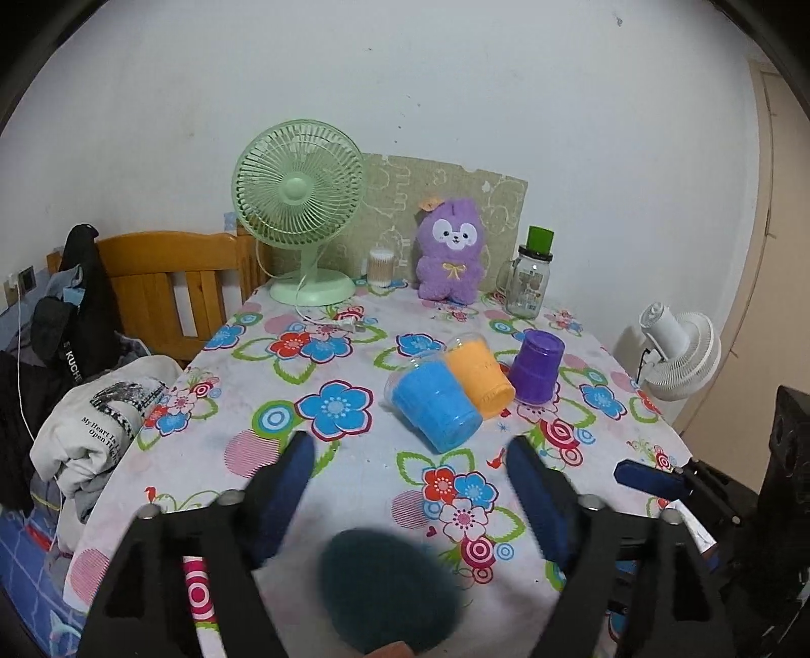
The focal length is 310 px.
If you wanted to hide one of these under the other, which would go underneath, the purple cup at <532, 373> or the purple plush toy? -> the purple cup
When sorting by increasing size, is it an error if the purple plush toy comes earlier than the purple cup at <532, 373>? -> yes
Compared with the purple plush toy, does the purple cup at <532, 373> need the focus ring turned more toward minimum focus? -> yes
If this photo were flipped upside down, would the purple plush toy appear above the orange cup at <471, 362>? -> no
